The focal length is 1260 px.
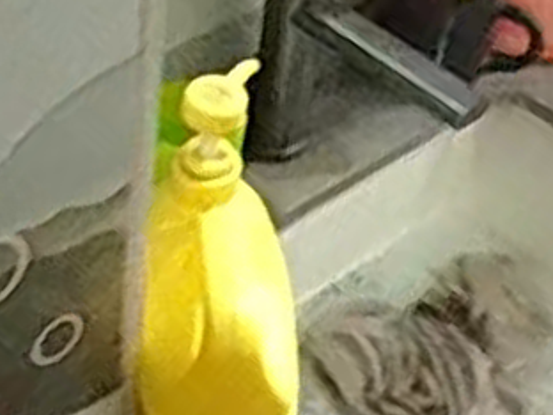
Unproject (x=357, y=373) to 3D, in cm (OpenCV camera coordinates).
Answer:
(5.7, 11.8, 91.5)

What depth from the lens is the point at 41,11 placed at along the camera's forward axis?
0.394 metres

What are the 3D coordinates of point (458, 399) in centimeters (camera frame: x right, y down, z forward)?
(12.6, 13.6, 91.2)

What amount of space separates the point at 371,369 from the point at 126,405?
37.6 centimetres

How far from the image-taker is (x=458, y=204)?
1049 mm

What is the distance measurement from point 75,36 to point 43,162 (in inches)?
1.86

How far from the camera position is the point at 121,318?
530 mm

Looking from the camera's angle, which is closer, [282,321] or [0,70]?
[0,70]

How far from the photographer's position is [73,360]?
1.696ft

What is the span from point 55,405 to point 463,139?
598 mm

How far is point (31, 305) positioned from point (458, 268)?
581 mm

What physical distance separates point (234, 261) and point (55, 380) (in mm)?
90

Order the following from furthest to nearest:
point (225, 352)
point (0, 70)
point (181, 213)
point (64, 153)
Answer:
point (181, 213), point (225, 352), point (64, 153), point (0, 70)

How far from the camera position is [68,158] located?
0.440 m

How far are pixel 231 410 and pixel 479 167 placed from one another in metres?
0.562

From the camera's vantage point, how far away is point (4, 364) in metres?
0.483

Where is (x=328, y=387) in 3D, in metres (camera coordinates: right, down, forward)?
(0.036, 0.127, 0.903)

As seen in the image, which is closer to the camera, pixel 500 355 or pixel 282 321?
pixel 282 321

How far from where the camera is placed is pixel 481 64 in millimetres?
995

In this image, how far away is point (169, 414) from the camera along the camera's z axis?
1.811 ft

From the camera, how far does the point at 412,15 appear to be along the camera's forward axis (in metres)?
0.973

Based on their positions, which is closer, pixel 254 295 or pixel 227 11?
pixel 254 295

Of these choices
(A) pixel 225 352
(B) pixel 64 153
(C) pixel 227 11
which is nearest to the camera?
(B) pixel 64 153
